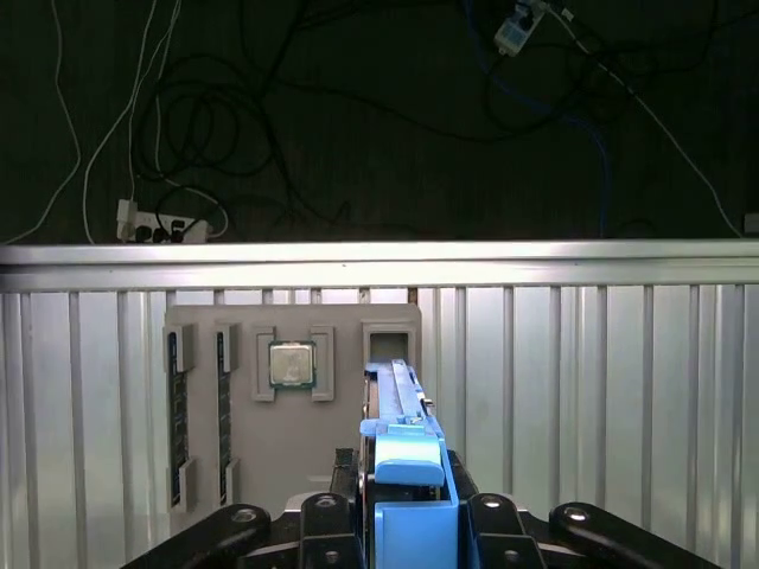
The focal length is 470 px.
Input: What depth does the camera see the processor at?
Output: 36.9 cm.
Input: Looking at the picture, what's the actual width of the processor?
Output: 3.7 cm.
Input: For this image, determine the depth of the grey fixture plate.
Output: 38.3 cm.
